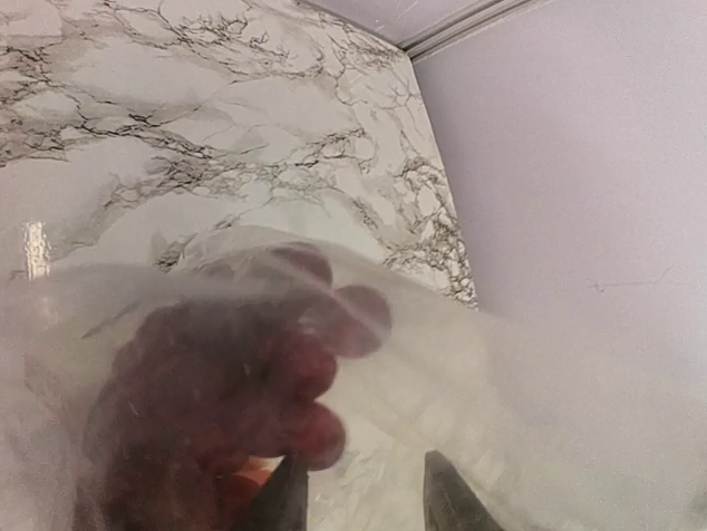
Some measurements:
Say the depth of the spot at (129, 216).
21.1 centimeters
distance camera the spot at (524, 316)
52.1 centimeters
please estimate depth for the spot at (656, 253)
38.8 centimeters
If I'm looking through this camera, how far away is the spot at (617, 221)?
42.0 centimeters
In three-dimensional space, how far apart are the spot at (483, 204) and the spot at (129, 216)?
48.0 centimeters
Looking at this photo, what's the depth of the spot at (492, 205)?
53.6 centimeters
